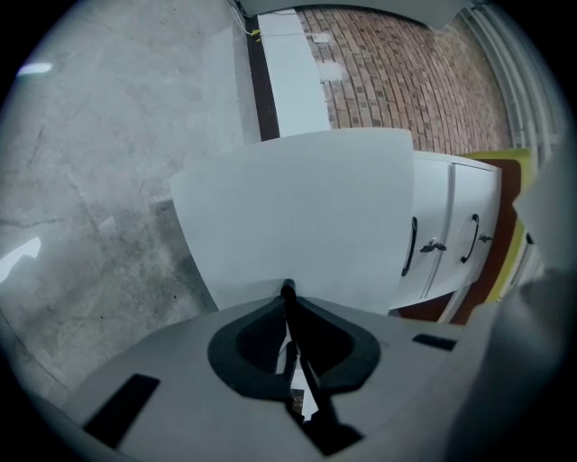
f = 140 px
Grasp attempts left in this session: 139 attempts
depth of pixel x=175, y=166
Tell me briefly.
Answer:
The range from the camera to pixel x=175, y=166 is 17.0 cm.
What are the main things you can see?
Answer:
White cabinet, dark handles, brick surface, grey floor, black gripper
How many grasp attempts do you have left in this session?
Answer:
I have 139 grasp attempts left in this session.
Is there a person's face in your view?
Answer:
No, there isn't.
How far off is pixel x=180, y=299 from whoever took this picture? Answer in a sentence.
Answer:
Relative to the camera, pixel x=180, y=299 sits at a depth of 15.9 cm.
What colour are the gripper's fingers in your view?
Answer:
The gripper's fingers are black.
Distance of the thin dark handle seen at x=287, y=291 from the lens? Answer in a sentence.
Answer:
The camera's distance to the thin dark handle seen at x=287, y=291 comes out to 10.8 cm.
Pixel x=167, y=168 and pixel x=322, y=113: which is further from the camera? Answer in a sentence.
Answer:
Of pixel x=167, y=168 and pixel x=322, y=113, the one with the larger depth is pixel x=322, y=113.
